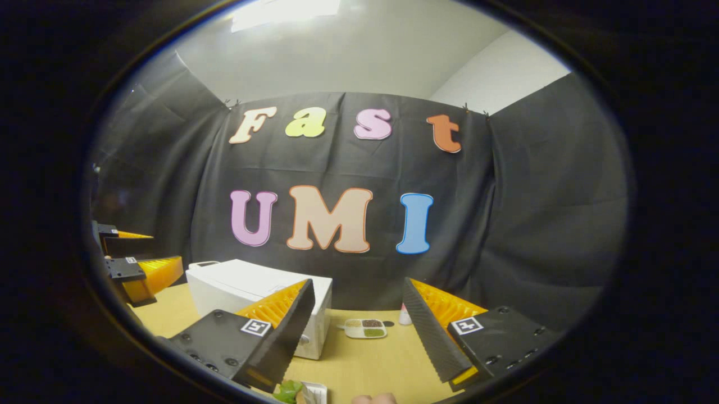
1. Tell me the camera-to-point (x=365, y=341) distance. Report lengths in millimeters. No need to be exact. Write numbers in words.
four hundred sixty-five millimetres
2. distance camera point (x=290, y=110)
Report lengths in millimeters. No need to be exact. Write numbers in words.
eight hundred forty millimetres
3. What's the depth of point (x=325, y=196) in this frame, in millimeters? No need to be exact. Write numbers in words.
seven hundred seventy-six millimetres
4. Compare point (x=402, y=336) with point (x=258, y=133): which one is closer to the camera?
point (x=402, y=336)
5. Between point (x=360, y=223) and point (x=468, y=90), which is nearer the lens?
point (x=360, y=223)
